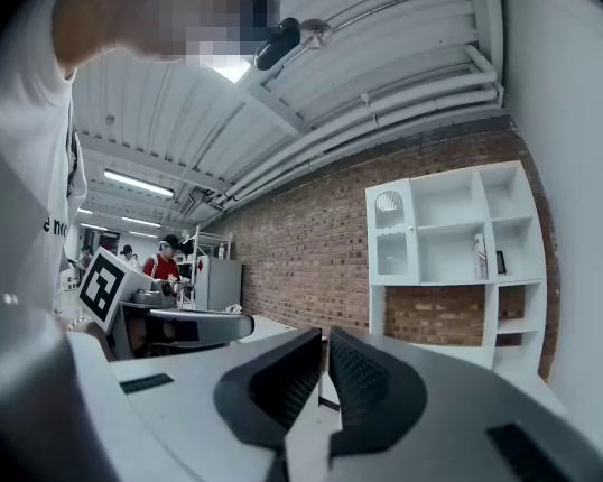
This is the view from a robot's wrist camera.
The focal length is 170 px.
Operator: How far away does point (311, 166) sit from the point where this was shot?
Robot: 1.96 m
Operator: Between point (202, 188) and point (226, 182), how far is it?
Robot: 0.67 m
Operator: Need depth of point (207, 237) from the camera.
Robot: 2.87 m
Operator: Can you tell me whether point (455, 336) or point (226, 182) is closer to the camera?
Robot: point (455, 336)
